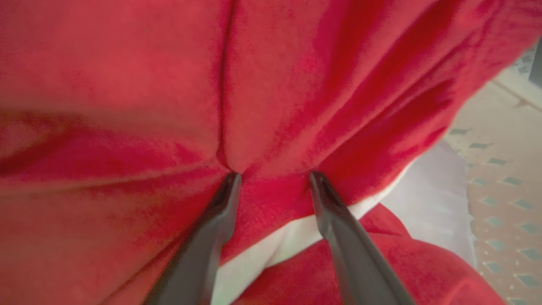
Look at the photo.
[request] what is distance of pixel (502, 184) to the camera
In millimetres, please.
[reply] approx. 94 mm
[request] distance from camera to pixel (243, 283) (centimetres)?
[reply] approx. 9.8 cm
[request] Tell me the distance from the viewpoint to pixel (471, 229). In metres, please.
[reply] approx. 0.118 m
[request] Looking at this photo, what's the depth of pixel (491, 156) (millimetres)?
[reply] approx. 87 mm
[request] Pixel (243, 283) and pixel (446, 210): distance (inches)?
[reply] approx. 5.0 in
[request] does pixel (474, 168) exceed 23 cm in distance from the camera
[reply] no
